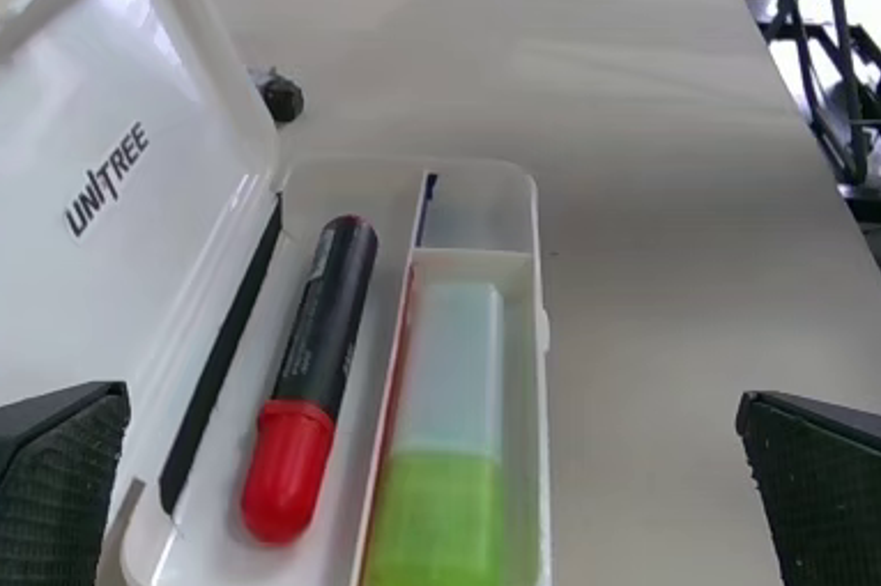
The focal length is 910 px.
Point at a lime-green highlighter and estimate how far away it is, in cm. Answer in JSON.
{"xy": [433, 559], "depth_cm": 17.5}
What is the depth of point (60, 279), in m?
0.188
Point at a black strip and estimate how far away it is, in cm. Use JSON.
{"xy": [208, 387], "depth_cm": 21.9}
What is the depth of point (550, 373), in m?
0.237
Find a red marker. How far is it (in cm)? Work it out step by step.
Pixel: (300, 414)
Edges: (278, 372), (343, 387)
Size in pixels = √((343 - 278)² + (387 - 372)²) = 67 px
Real size ≈ 1.6 cm
Distance from the camera = focal length · real size / size in pixels = 910 · 1.6 / 67 = 21.7 cm
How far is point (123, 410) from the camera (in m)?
0.103
